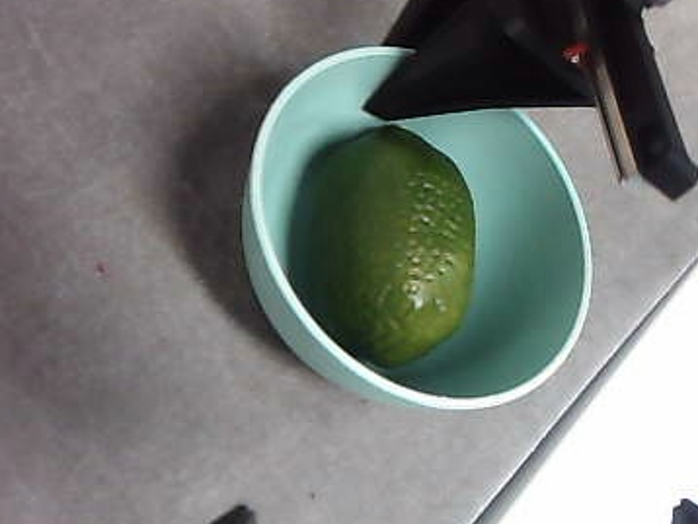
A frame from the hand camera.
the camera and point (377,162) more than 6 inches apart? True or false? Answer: true
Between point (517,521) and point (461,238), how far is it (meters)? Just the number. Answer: 0.113
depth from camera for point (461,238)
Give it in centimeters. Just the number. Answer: 28.6
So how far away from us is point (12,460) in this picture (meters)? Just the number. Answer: 0.259
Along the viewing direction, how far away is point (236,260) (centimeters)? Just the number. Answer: 30.8
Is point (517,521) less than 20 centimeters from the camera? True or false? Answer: false
